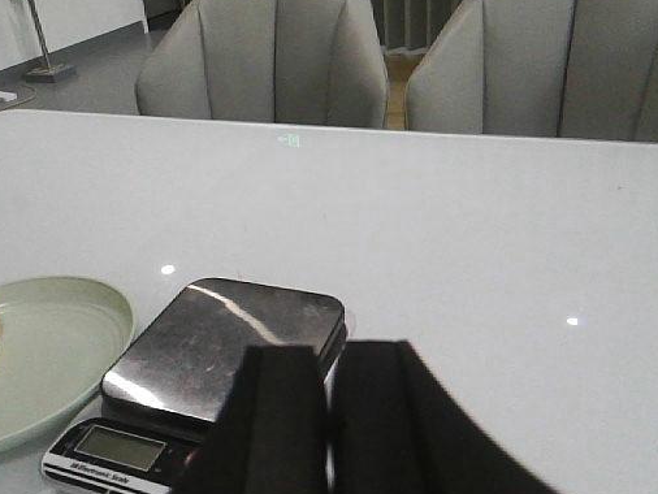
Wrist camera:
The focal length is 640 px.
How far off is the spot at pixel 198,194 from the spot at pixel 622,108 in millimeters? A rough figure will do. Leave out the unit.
716
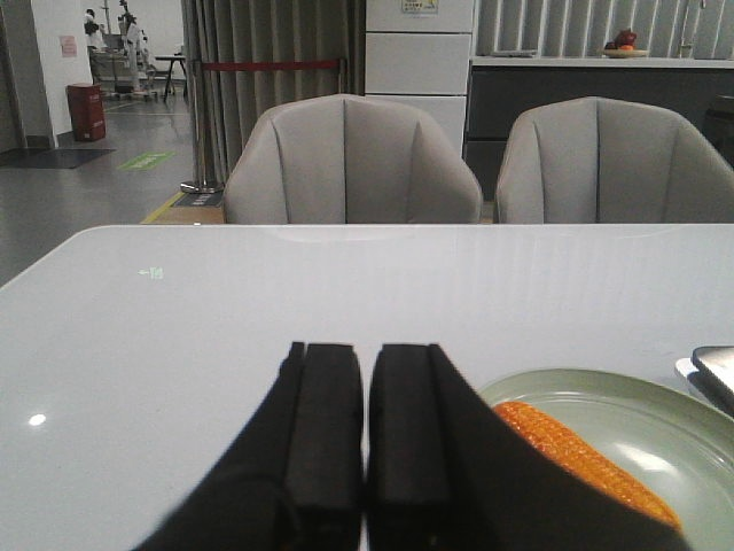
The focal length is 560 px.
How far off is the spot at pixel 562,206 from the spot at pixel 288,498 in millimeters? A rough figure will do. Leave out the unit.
1203
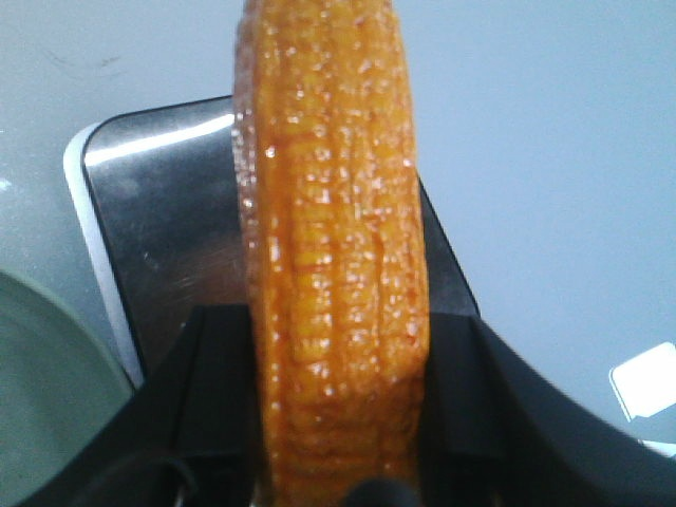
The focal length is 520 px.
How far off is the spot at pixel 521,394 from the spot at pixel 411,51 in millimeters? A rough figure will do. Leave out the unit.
274
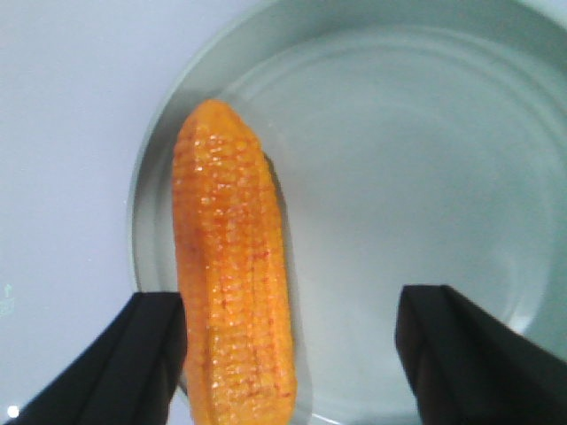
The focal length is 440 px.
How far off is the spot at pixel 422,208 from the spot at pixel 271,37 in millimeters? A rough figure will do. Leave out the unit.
90
